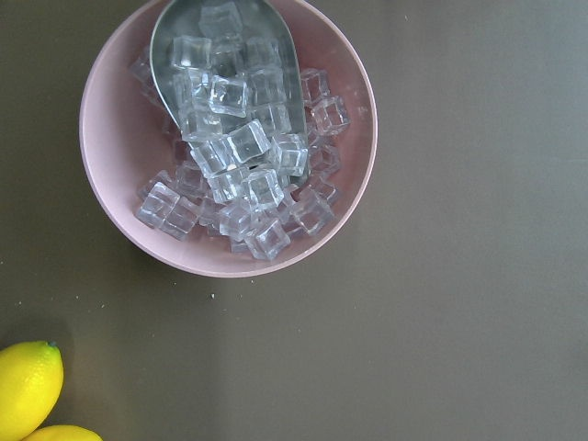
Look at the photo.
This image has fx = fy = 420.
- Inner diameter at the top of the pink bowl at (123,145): 19 centimeters
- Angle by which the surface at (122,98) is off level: 74°
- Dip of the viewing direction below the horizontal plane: 88°
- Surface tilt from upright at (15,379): 65°
